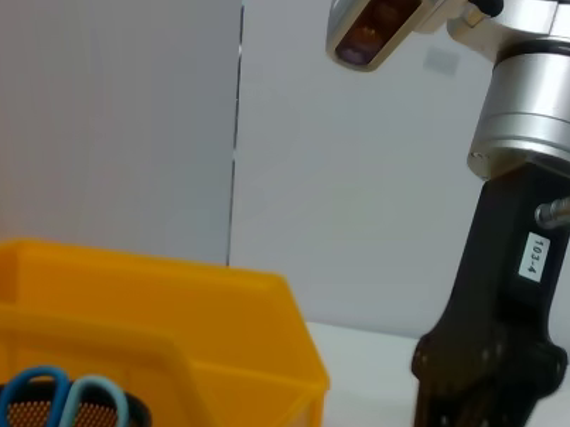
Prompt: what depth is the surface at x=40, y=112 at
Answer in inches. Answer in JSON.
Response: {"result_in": 22.5}

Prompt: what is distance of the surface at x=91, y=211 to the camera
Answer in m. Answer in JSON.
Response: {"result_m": 0.639}

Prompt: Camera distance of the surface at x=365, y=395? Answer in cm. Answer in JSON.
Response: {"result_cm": 66.8}

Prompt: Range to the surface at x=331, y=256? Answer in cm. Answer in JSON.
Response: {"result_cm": 84.5}

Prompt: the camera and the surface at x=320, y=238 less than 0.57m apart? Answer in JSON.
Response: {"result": false}

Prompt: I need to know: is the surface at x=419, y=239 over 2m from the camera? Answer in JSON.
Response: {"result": false}

